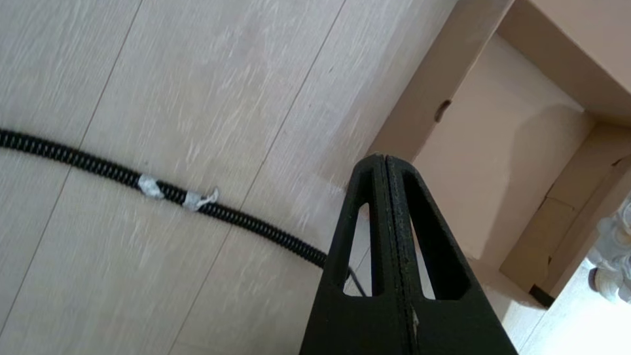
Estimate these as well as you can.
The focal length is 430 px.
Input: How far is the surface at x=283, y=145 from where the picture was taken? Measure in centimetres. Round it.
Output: 60
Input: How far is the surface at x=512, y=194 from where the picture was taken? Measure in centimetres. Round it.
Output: 68
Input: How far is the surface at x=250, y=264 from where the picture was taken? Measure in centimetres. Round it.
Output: 64
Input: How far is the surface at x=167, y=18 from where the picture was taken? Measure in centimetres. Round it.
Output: 53
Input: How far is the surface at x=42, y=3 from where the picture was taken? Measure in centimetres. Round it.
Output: 51
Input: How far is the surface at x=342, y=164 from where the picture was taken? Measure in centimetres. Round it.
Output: 62
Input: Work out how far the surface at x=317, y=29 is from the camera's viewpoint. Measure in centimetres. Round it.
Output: 57
